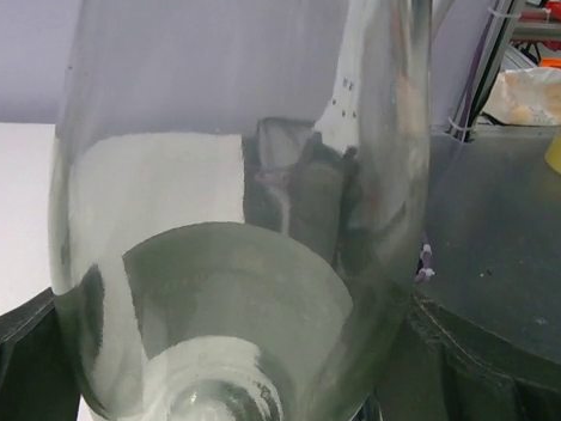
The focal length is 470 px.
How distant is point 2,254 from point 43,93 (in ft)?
0.987

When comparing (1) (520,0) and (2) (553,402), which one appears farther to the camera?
(1) (520,0)

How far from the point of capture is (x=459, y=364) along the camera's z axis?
0.271ft

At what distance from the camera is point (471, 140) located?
2.435 feet

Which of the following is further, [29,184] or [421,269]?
[29,184]

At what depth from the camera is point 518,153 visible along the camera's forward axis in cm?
72.7

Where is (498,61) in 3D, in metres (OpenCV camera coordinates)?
(0.307, -0.210, 0.678)

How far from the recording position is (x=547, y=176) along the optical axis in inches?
26.92

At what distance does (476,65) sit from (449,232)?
27.3cm

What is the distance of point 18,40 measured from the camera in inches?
24.59

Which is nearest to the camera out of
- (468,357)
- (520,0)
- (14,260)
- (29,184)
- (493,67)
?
(468,357)

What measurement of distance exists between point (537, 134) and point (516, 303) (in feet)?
1.318

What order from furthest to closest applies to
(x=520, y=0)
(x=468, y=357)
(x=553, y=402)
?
(x=520, y=0) → (x=468, y=357) → (x=553, y=402)

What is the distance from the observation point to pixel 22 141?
24.86 inches

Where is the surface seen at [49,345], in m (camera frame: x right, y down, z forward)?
(-0.052, 0.030, 0.102)

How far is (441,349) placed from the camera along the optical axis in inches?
3.56

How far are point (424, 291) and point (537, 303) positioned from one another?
0.390 ft

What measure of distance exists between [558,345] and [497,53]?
41.1 centimetres

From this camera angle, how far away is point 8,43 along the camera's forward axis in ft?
2.052

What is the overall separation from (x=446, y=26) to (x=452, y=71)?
2.65 inches

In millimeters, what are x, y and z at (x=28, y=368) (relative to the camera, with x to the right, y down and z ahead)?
(-52, 33, 92)

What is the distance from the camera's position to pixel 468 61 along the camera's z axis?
69.6 cm

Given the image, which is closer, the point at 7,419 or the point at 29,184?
the point at 7,419
